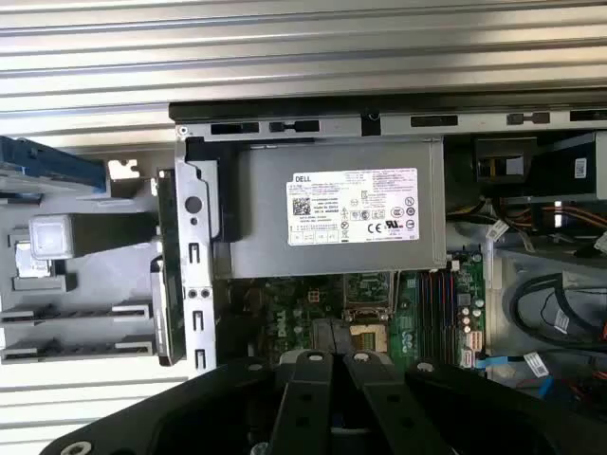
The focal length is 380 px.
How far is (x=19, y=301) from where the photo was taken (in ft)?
1.21

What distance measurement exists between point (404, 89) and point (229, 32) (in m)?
0.18

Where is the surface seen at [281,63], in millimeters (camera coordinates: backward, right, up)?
(-366, -23, 166)

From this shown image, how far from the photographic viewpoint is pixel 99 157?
1.209ft

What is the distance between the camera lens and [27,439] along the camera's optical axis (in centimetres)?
38.5

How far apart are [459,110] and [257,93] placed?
217 millimetres

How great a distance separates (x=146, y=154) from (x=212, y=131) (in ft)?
0.62

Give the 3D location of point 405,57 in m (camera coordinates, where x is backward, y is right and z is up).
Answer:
(-0.366, 0.099, 0.172)

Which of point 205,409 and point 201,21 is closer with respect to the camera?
point 205,409

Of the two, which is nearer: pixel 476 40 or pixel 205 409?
pixel 205 409

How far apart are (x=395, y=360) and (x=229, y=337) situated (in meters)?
0.21

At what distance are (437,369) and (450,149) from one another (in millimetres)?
305

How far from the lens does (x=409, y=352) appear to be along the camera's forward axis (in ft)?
1.22

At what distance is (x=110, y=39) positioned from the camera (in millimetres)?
364

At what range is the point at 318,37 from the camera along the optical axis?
1.197ft

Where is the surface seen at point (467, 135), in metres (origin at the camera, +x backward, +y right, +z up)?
(-0.218, 0.095, 0.057)

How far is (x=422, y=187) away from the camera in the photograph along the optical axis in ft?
0.73

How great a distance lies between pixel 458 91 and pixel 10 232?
1.511 ft

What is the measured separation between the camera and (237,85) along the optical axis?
36.7 cm

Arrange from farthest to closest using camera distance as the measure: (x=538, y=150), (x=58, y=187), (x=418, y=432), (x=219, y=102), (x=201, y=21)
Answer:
(x=201, y=21) → (x=58, y=187) → (x=538, y=150) → (x=219, y=102) → (x=418, y=432)

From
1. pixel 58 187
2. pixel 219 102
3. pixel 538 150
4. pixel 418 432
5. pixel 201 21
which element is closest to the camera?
pixel 418 432

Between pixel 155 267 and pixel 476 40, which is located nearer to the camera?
pixel 155 267

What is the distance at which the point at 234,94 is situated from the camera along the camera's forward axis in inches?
14.46
